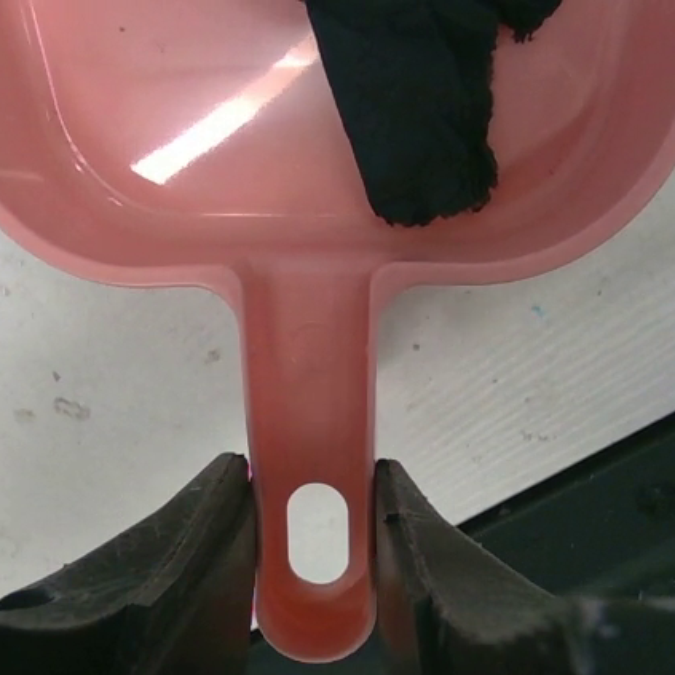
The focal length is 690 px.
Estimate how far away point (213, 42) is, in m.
0.14
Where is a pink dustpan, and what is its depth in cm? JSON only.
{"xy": [134, 112], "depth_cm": 14.6}
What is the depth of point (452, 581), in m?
0.08
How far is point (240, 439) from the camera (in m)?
0.22
